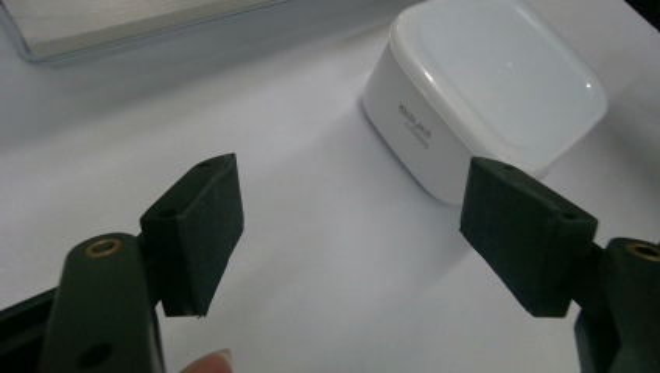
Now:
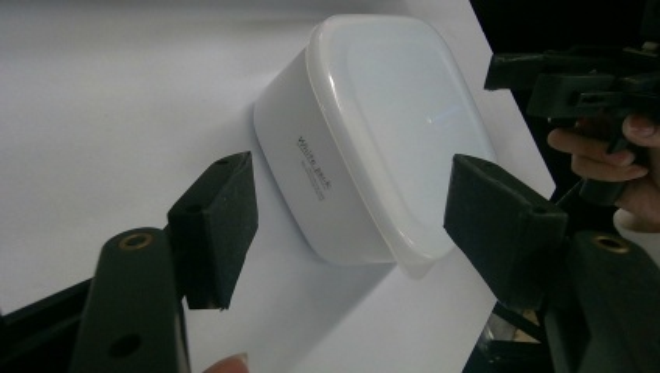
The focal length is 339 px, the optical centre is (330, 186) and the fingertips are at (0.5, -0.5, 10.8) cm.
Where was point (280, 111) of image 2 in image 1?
[381, 90]
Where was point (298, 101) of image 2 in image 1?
[392, 78]
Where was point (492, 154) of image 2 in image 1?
[593, 77]
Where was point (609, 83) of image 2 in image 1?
out of view
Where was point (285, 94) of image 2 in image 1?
[382, 76]
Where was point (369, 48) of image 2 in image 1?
[440, 23]
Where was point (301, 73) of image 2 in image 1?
[390, 60]
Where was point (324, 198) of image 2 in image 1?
[428, 145]
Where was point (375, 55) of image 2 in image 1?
[447, 26]
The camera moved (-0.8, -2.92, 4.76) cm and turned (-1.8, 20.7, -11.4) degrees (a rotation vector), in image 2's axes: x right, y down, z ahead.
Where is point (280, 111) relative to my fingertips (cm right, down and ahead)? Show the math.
Same point in image 1: (381, 90)
Lens distortion: small
Corrected for the turn = (381, 90) rotated by (1.8, -20.7, 11.4) degrees = (277, 78)
Shift in y = 78 - 111 = -33 px
Pixels from centre = 78 - 186 = -108 px
Depth = (focal length * move down - pixels from centre * move ahead) / shift = (339 * (-2.92) - (-108) * 4.76) / (-33) = (-989.88 - (-514.08)) / (-33) = -475.8 / (-33) = 14.4 cm
Right of the camera = (x - centre x) * depth / focal length = (280 - 330) * 14.4 / 339 = -2.1 cm
Down from the camera = (y - centre y) * depth / focal length = (111 - 186) * 14.4 / 339 = -3.2 cm
Offset = (right, down, depth) - fingertips = (-2.1, -3.2, 14.4) - (0.5, -0.5, 10.8) = (-2.6, -2.7, 3.6) cm
Between the fingers? no
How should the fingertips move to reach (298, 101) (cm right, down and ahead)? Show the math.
Same point in image 1: (392, 78)
Lens distortion: small
Corrected for the turn = (392, 78) rotated by (1.8, -20.7, 11.4) degrees = (290, 70)
Shift in y = 70 - 101 = -31 px
Pixels from centre = 70 - 186 = -116 px
Depth = (focal length * move down - pixels from centre * move ahead) / shift = (339 * (-2.92) - (-116) * 4.76) / (-31) = (-989.88 - (-552.16)) / (-31) = -437.72 / (-31) = 14.1 cm
Right of the camera = (x - centre x) * depth / focal length = (298 - 330) * 14.1 / 339 = -1.3 cm
Down from the camera = (y - centre y) * depth / focal length = (101 - 186) * 14.1 / 339 = -3.5 cm
Offset = (right, down, depth) - fingertips = (-1.3, -3.5, 14.1) - (0.5, -0.5, 10.8) = (-1.8, -3.0, 3.3) cm
Between the fingers? no
